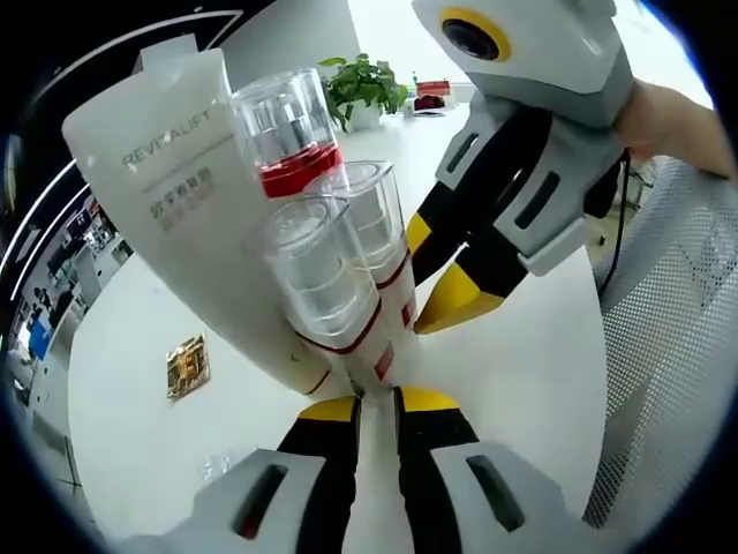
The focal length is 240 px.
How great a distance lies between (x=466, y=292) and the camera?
0.095 m

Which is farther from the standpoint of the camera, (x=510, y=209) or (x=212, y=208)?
(x=510, y=209)

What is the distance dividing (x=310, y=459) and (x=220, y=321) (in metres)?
0.055

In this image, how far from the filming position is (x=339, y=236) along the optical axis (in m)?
0.064

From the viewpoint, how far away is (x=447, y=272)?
0.105m

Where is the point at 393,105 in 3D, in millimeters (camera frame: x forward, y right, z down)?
(774, 73, -661)

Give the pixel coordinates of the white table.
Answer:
(150, 450)

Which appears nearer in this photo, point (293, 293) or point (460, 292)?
point (293, 293)

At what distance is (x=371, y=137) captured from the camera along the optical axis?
65.6cm

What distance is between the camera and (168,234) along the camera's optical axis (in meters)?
0.049

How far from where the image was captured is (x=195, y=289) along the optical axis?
0.201 feet

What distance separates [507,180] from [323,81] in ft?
2.971

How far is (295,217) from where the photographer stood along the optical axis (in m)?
0.067

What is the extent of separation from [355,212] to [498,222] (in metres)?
0.056

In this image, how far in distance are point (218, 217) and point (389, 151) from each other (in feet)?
1.705

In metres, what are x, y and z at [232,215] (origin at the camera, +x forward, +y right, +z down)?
(0.067, -0.046, -0.020)

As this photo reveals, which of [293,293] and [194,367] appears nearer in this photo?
[293,293]

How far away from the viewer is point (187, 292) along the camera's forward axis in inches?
2.38
